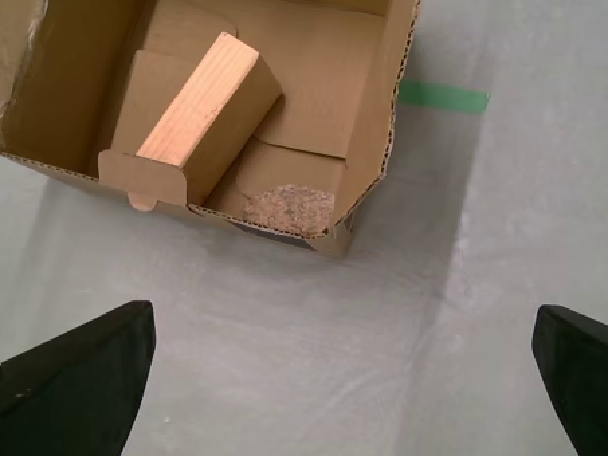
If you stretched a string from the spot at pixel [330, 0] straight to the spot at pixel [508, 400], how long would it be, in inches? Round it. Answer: about 13 in
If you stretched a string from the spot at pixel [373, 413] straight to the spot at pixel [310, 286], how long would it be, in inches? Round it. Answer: about 4 in
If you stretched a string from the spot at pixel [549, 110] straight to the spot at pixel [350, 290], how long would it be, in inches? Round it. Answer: about 8 in
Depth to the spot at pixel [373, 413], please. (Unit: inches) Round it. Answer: about 15 in
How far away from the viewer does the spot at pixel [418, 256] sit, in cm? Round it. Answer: about 38 cm
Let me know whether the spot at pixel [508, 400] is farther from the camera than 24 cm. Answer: yes
